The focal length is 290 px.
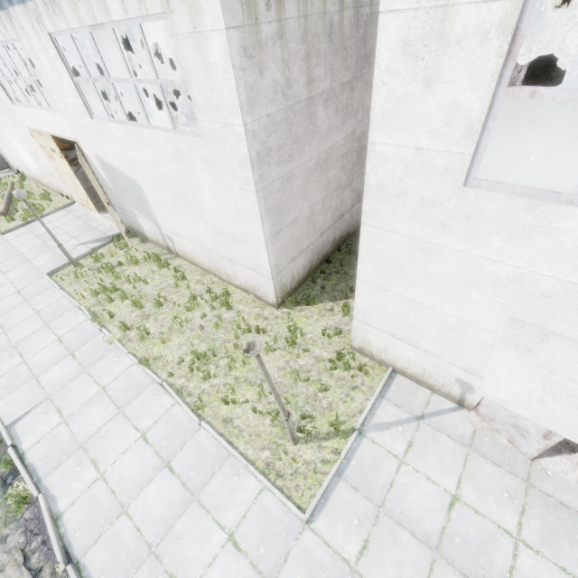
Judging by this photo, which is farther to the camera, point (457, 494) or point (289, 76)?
point (289, 76)

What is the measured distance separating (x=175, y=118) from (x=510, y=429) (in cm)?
3422

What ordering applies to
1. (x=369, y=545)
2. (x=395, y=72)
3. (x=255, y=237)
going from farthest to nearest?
(x=255, y=237)
(x=369, y=545)
(x=395, y=72)

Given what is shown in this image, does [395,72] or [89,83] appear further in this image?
[89,83]

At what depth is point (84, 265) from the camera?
38.4 ft

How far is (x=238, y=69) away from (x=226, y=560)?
8610mm

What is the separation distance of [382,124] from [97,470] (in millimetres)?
8641

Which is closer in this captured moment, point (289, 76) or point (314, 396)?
point (289, 76)

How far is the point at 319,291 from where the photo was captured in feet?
31.6

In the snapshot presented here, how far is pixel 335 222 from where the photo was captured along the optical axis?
1014 centimetres

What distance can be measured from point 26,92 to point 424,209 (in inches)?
1425

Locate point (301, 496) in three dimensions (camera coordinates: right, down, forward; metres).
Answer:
(0.24, 4.05, 5.64)

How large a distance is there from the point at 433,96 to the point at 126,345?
9265 millimetres

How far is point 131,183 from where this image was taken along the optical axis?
10367 mm

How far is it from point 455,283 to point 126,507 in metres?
7.55

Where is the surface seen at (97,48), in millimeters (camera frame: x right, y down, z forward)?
(-4650, -5859, 7035)

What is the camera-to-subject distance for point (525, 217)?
3.62 m

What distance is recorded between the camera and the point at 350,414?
21.9 ft

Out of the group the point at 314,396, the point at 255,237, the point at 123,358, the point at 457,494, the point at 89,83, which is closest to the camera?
the point at 457,494

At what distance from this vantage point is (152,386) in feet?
25.2

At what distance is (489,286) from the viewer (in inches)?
175

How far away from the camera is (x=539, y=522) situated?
5.04 meters

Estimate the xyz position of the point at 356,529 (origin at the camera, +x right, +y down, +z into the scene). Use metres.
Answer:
(1.21, 4.34, 5.21)
